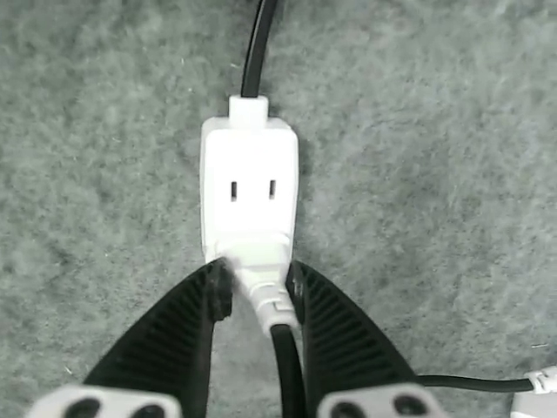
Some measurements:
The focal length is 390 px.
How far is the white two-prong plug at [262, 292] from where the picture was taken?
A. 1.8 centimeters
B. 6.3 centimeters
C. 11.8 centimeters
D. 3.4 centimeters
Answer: C. 11.8 centimeters
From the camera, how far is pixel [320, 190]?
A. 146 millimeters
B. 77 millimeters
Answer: A. 146 millimeters
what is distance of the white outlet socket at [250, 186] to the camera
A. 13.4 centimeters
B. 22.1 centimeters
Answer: A. 13.4 centimeters
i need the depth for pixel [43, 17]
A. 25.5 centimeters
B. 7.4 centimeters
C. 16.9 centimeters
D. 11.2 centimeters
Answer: D. 11.2 centimeters
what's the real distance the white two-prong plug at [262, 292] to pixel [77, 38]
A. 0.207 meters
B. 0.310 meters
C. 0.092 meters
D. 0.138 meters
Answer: C. 0.092 meters
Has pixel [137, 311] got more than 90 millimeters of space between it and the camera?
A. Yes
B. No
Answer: A. Yes
